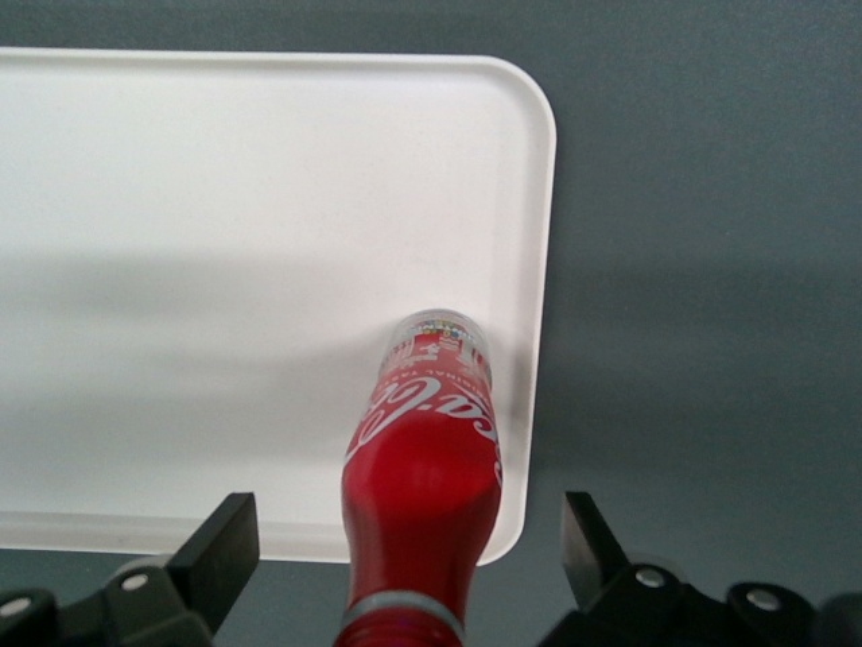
- lateral correction for the pale pink tray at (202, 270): left
- the coke bottle distance (gripper tips): 2.2 centimetres
- the pale pink tray depth from viewpoint: 26.0 centimetres
